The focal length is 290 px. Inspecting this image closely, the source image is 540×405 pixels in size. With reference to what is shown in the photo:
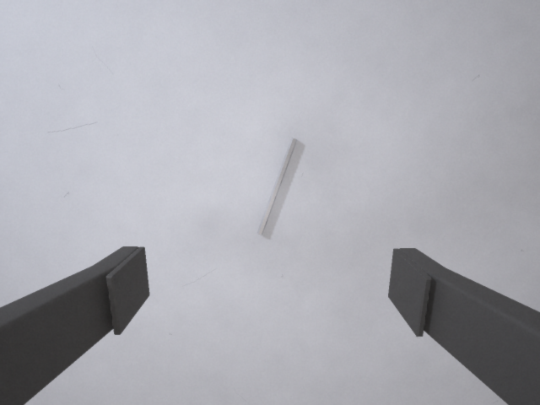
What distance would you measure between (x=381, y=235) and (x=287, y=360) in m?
0.154

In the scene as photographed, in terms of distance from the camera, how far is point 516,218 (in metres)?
0.240

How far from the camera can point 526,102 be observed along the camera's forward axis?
212 mm

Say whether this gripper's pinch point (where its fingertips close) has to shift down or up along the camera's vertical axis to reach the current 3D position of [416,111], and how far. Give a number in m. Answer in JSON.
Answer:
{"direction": "up", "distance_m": 0.096}

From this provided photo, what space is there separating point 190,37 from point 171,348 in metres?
0.268

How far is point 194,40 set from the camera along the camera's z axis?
19.9 cm

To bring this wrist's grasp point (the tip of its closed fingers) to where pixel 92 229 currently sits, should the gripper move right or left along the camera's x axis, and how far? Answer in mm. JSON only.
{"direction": "left", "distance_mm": 148}

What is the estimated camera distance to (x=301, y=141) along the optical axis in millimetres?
220

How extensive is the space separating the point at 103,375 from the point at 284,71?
329 millimetres

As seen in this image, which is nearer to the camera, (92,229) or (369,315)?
(92,229)

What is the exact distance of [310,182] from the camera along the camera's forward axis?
230 millimetres

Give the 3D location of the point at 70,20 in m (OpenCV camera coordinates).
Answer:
(-0.135, -0.123, 0.196)

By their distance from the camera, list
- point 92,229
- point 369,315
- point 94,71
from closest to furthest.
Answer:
point 94,71, point 92,229, point 369,315

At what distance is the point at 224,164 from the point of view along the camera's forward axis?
0.225 meters

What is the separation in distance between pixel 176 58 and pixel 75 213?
14.8 centimetres

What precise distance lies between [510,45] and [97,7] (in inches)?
11.15

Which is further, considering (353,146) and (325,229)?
(325,229)

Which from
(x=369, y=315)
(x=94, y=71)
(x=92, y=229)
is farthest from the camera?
(x=369, y=315)

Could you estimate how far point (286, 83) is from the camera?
20.8 centimetres

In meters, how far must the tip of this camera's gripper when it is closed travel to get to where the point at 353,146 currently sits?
0.140

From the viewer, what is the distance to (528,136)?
22.0cm

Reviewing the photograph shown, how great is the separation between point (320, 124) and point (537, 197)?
0.188 m

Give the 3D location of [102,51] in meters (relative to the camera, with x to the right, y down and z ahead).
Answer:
(-0.117, -0.105, 0.201)

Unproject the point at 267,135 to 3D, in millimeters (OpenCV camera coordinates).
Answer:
(-2, -51, 219)

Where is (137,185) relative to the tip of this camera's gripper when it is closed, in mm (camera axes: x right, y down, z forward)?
(-105, -43, 110)

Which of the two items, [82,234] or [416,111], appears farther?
[82,234]

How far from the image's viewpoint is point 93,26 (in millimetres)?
197
